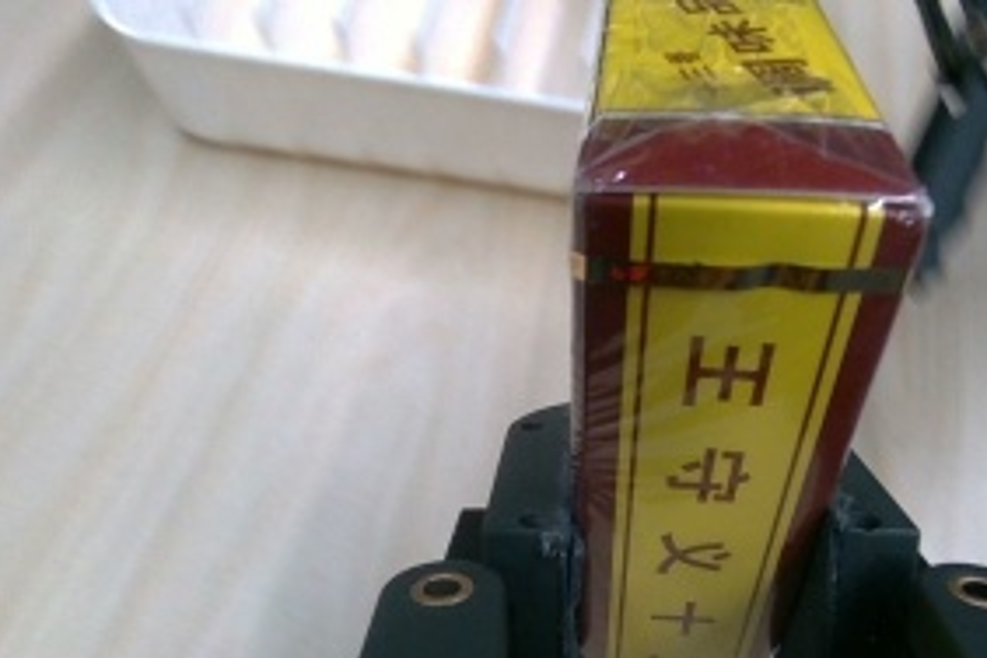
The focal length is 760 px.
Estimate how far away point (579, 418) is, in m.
0.069
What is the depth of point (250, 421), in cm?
24.0
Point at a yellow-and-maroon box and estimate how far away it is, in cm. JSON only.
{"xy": [750, 204], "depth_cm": 5.4}
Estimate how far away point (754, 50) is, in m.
0.072
